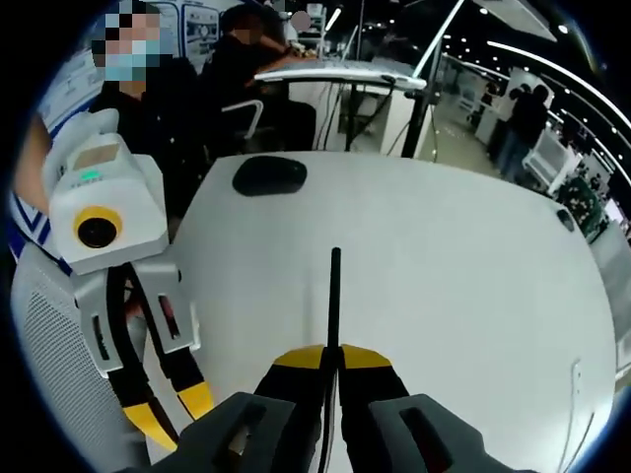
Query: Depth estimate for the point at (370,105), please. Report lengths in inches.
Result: About 69.7 inches
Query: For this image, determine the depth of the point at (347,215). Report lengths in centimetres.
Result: About 24.0 centimetres
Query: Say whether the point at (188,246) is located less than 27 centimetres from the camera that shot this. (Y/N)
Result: Y
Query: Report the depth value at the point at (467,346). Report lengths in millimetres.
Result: About 149 millimetres
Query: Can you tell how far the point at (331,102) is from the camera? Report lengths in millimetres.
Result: About 1173 millimetres
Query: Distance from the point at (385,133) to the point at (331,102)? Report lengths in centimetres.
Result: About 57.5 centimetres
